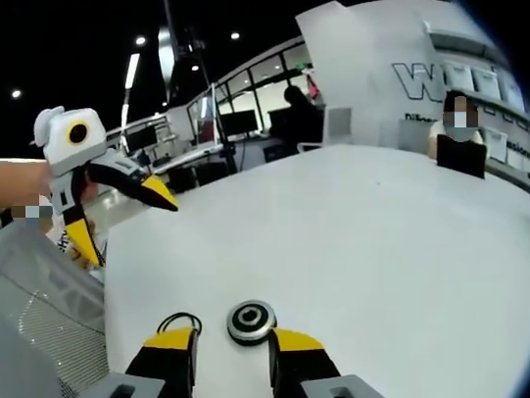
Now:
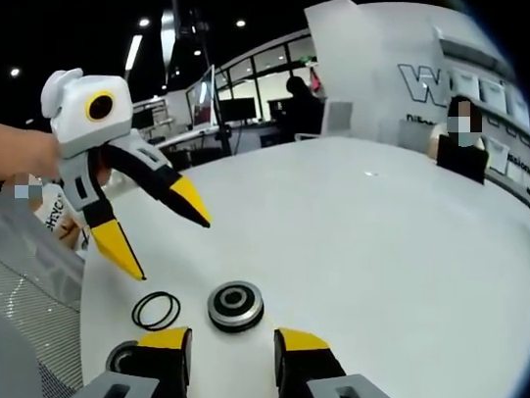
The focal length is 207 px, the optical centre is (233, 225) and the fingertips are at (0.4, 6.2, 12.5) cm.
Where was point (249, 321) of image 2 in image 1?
[264, 335]
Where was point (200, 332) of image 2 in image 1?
[218, 345]
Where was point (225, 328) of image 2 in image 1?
[242, 342]
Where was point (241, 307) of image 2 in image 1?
[256, 324]
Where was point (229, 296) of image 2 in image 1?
[246, 314]
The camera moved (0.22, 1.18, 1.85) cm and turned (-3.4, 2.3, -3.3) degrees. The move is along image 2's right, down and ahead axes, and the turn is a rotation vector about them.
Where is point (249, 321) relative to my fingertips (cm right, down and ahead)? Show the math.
Match in image 1: (264, 335)
Lens distortion: too large to triangulate
Estimated depth ≈ 13.3 cm
Right of the camera ≈ 1.1 cm
Down from the camera ≈ 6.6 cm
Offset = (right, down, depth) − fingertips = (1.1, 6.6, 13.3) − (0.4, 6.2, 12.5) = (0.7, 0.4, 0.8) cm
Between the fingers? maybe
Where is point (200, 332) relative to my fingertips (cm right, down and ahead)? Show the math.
Match in image 1: (218, 345)
Lens distortion: too large to triangulate
Estimated depth ≈ 14.5 cm
Right of the camera ≈ -2.6 cm
Down from the camera ≈ 8.3 cm
Offset = (right, down, depth) − fingertips = (-2.6, 8.3, 14.5) − (0.4, 6.2, 12.5) = (-3.0, 2.1, 2.0) cm
Between the fingers? no
